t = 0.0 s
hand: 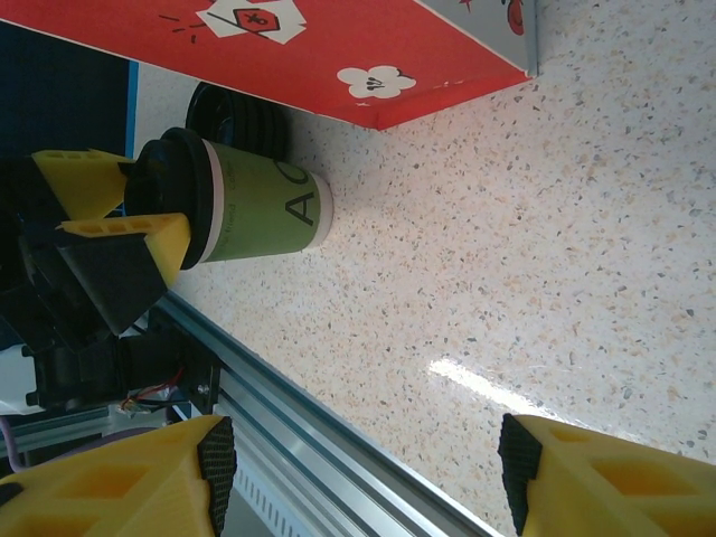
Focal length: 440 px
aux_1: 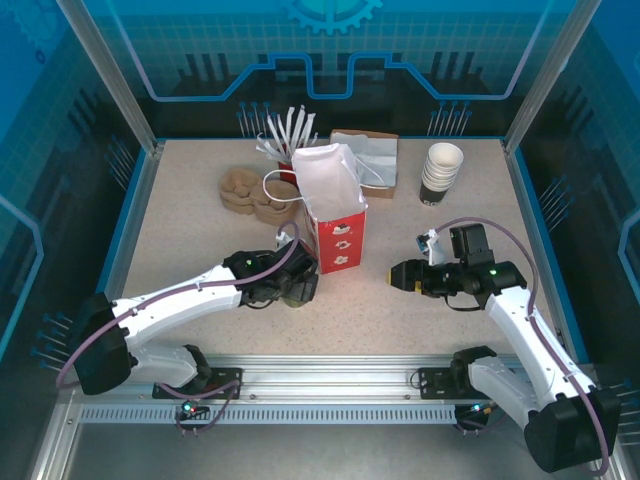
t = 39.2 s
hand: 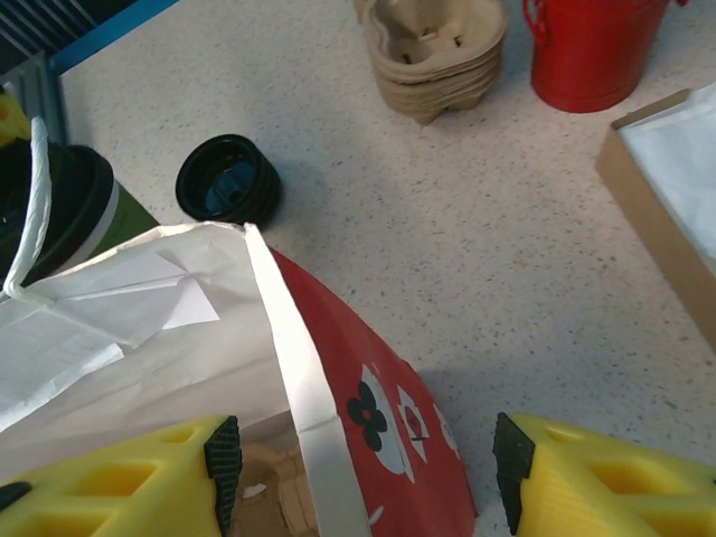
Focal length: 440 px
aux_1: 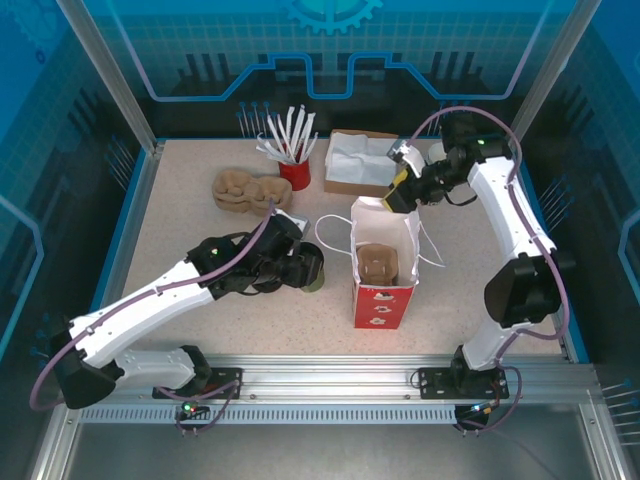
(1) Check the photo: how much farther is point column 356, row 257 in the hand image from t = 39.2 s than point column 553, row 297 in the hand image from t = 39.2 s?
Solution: The distance from the camera to point column 356, row 257 in the hand image from t = 39.2 s minus the distance to point column 553, row 297 in the hand image from t = 39.2 s comes out to 5.9 cm.
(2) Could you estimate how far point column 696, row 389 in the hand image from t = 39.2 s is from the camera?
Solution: The z-distance from the camera to point column 696, row 389 in the hand image from t = 39.2 s is 28.9 cm.
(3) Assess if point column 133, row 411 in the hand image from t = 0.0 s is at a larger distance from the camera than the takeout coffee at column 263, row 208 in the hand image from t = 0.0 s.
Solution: yes
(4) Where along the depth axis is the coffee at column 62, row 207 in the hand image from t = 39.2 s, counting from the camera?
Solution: The estimated depth of the coffee at column 62, row 207 in the hand image from t = 39.2 s from the camera is 20.8 cm.
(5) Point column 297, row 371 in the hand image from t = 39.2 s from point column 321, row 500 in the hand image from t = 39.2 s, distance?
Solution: The Euclidean distance from point column 297, row 371 in the hand image from t = 39.2 s to point column 321, row 500 in the hand image from t = 39.2 s measures 2.7 cm.
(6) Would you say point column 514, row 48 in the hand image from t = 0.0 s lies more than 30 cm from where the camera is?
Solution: no
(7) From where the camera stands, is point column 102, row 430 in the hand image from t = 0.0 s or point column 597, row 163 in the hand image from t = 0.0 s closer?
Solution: Of point column 102, row 430 in the hand image from t = 0.0 s and point column 597, row 163 in the hand image from t = 0.0 s, the lower depth value goes to point column 597, row 163 in the hand image from t = 0.0 s.
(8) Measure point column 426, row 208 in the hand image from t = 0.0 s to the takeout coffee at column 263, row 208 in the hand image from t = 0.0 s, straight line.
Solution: Between point column 426, row 208 in the hand image from t = 0.0 s and the takeout coffee at column 263, row 208 in the hand image from t = 0.0 s, the distance is 10.3 cm.
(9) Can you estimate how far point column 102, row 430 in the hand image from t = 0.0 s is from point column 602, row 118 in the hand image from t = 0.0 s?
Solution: A string stretched from point column 602, row 118 in the hand image from t = 0.0 s to point column 102, row 430 in the hand image from t = 0.0 s would measure 91.7 cm.
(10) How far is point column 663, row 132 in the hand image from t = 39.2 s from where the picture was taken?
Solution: From the lens, point column 663, row 132 in the hand image from t = 39.2 s is about 30.8 cm away.
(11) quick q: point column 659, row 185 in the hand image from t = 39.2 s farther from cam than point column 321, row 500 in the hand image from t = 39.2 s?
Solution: yes
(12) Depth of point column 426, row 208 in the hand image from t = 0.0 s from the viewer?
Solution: The camera's distance to point column 426, row 208 in the hand image from t = 0.0 s comes out to 26.8 cm.
